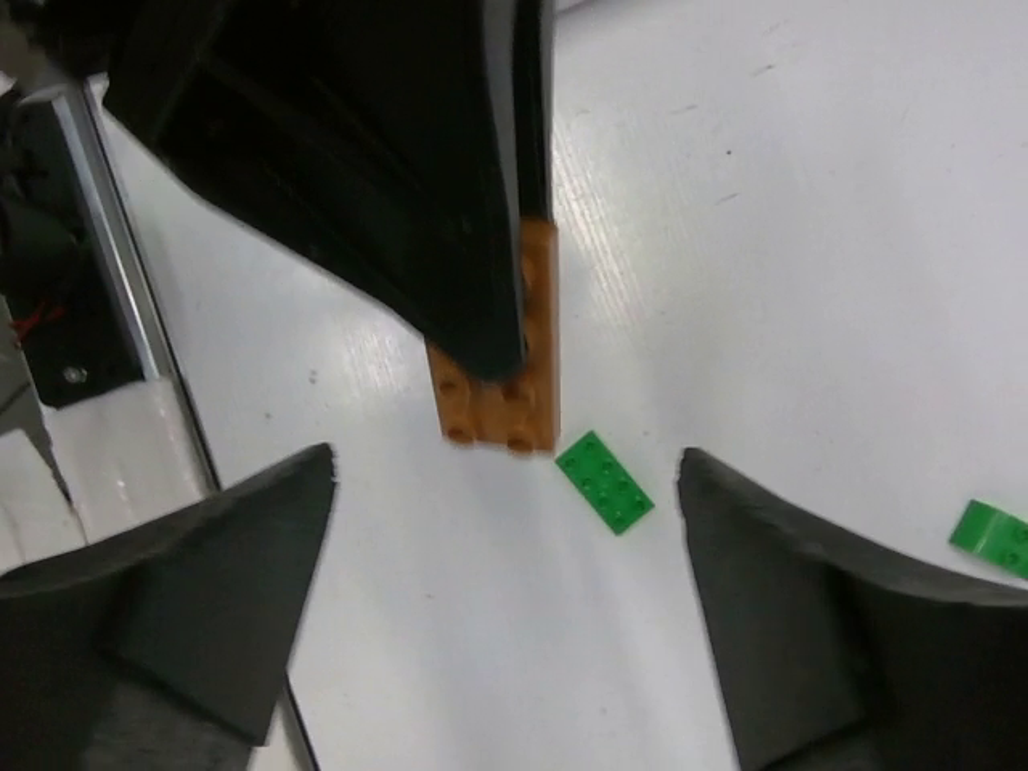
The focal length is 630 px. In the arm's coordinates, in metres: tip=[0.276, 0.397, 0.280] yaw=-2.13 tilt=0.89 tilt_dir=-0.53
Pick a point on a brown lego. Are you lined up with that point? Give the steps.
Brown lego: at (516, 413)
Spot straight below the gripper: (507, 457)
Error right in the image ≈ 0.004 m
Error up in the image ≈ 0.011 m
Image right, in the arm's axes = (cos(yaw), sin(yaw)) = (cos(-2.13), sin(-2.13)) = (-0.531, -0.848)
Image up, in the arm's axes = (-sin(yaw), cos(yaw)) = (0.848, -0.531)
Move = error right * image right + error up * image up = 0.004 * (-0.531, -0.848) + 0.011 * (0.848, -0.531) = (0.007, -0.009) m
Goal = tip + move = (0.276, 0.397) + (0.007, -0.009) = (0.283, 0.388) m
Distance to move = sqrt(0.007^2 + (-0.009)^2) = 0.011 m
Lined up (within 0.02 m)? 0.011 < 0.02, so yes
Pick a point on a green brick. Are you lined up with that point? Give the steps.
Green brick: at (587, 461)
Spot straight below the gripper: (507, 457)
Error right in the image ≈ 0.030 m
Error up in the image ≈ -0.029 m
Image right, in the arm's axes = (cos(yaw), sin(yaw)) = (cos(-2.13), sin(-2.13)) = (-0.531, -0.848)
Image up, in the arm's axes = (-sin(yaw), cos(yaw)) = (0.848, -0.531)
Move = error right * image right + error up * image up = 0.030 * (-0.531, -0.848) + (-0.029) * (0.848, -0.531) = (-0.041, -0.010) m
Goal = tip + move = (0.276, 0.397) + (-0.041, -0.010) = (0.235, 0.387) m
Distance to move = sqrt((-0.041)^2 + (-0.010)^2) = 0.042 m
Lined up (within 0.02 m)? 0.042 >= 0.02, so no
